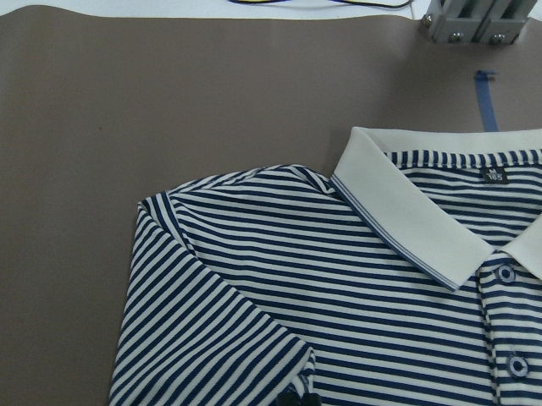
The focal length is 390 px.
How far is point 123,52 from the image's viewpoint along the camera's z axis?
12.33 inches

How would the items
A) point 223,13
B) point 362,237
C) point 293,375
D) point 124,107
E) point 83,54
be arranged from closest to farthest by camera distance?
point 293,375 → point 362,237 → point 124,107 → point 83,54 → point 223,13

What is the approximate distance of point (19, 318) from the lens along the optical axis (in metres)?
0.220

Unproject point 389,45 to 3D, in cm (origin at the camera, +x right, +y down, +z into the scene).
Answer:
(9.4, -12.8, 31.3)

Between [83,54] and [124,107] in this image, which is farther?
[83,54]

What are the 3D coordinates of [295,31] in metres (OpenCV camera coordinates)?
(0.020, -0.143, 0.323)

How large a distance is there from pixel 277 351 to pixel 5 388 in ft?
0.473

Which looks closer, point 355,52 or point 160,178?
point 160,178

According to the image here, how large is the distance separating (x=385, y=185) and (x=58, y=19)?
0.984 ft

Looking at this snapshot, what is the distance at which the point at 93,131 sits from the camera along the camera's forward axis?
280mm

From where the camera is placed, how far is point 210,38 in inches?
12.61

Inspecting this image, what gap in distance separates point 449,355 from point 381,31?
246 mm

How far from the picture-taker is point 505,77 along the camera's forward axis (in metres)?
0.300

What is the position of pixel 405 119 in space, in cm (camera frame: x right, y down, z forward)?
(9.6, -6.2, 28.4)

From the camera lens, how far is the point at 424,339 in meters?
0.213

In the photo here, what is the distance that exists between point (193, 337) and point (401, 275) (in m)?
0.122

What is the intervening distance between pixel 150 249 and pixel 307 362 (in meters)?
0.109

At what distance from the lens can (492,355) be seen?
0.206 metres

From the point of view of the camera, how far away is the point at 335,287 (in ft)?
0.739

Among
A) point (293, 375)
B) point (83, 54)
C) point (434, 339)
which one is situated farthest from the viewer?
point (83, 54)

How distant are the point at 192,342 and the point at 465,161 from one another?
201mm

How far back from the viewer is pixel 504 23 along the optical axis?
0.291m

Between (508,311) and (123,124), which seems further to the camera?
(123,124)
